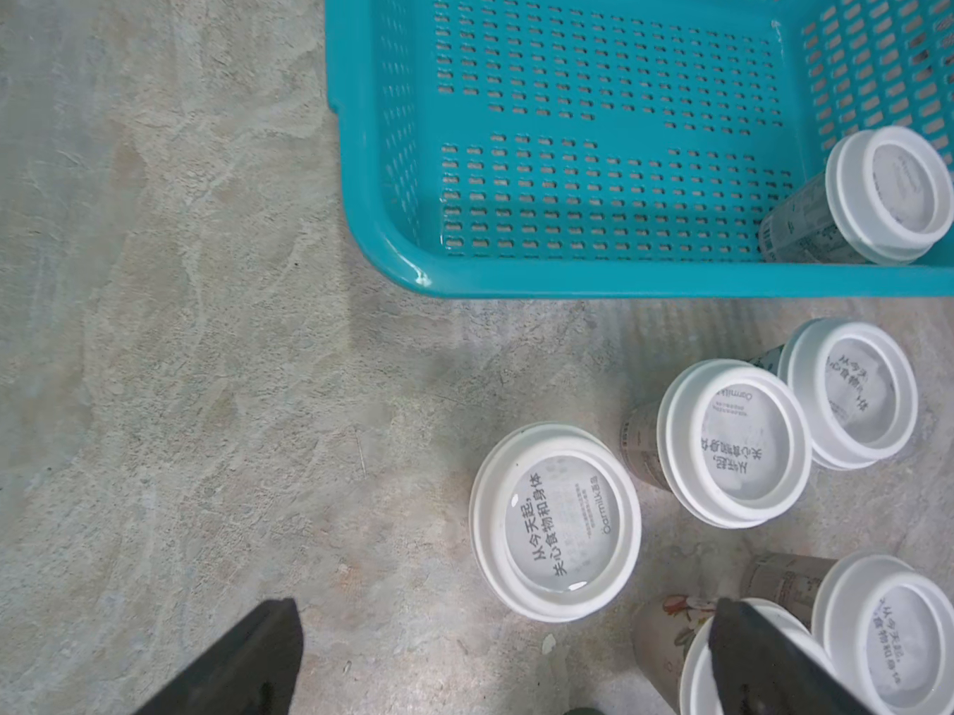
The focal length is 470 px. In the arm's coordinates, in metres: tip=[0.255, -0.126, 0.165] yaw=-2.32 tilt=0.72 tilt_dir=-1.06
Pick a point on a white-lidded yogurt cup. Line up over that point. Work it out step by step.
White-lidded yogurt cup: at (552, 493)
Spot straight below the gripper: (432, 516)
Error right in the image ~ 0.039 m
Error up in the image ~ 0.014 m
Image right, in the arm's axes = (cos(yaw), sin(yaw)) = (cos(-2.32), sin(-2.32)) = (-0.681, -0.732)
Image up, in the arm's axes = (-sin(yaw), cos(yaw)) = (0.732, -0.681)
Move = error right * image right + error up * image up = 0.039 * (-0.681, -0.732) + 0.014 * (0.732, -0.681) = (-0.016, -0.038) m
Goal = tip + move = (0.255, -0.126) + (-0.016, -0.038) = (0.239, -0.164) m
Distance to move = sqrt((-0.016)**2 + (-0.038)**2) = 0.041 m
Lined up before the move (within 0.02 m)? 0.041 >= 0.02, so no
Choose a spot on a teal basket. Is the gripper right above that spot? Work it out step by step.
Teal basket: at (599, 73)
Spot straight below the gripper: (432, 516)
Error right in the image ~ 0.098 m
Error up in the image ~ 0.253 m
Image right, in the arm's axes = (cos(yaw), sin(yaw)) = (cos(-2.32), sin(-2.32)) = (-0.681, -0.732)
Image up, in the arm's axes = (-sin(yaw), cos(yaw)) = (0.732, -0.681)
Move = error right * image right + error up * image up = 0.098 * (-0.681, -0.732) + 0.253 * (0.732, -0.681) = (0.118, -0.244) m
Goal = tip + move = (0.255, -0.126) + (0.118, -0.244) = (0.373, -0.370) m
Distance to move = sqrt(0.118**2 + (-0.244)**2) = 0.271 m
Lined up (within 0.02 m)? 0.271 >= 0.02, so no
